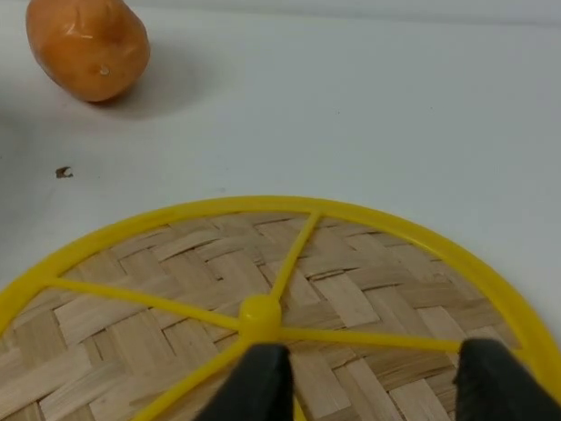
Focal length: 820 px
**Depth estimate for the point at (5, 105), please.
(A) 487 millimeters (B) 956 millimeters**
A

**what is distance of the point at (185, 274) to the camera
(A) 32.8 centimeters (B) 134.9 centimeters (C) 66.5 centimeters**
A

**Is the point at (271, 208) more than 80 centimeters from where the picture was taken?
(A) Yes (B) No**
B

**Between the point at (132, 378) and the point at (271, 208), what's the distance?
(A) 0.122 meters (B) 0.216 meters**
A

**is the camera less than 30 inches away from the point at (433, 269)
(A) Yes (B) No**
A

